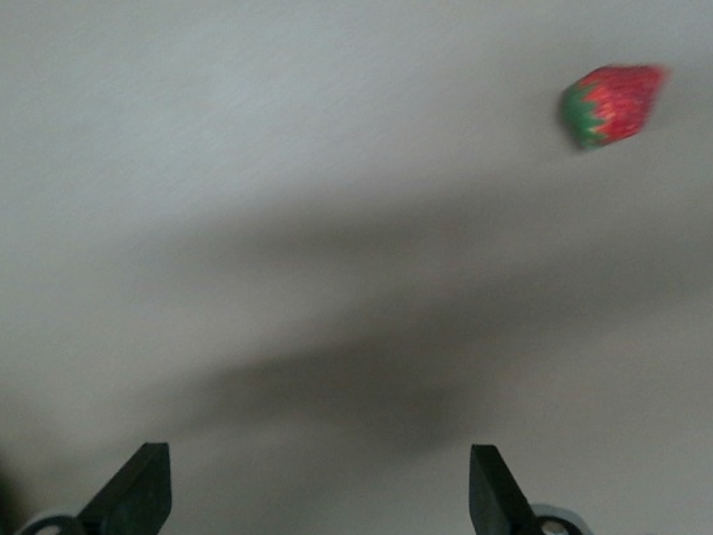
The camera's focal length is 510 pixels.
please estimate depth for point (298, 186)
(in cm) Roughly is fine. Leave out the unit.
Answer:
22
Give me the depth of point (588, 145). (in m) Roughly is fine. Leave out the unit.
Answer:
0.22
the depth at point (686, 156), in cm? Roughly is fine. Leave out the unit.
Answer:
23
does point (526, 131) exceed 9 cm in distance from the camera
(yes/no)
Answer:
yes
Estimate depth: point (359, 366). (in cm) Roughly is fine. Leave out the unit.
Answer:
24
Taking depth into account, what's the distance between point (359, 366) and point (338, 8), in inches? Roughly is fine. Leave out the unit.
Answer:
6
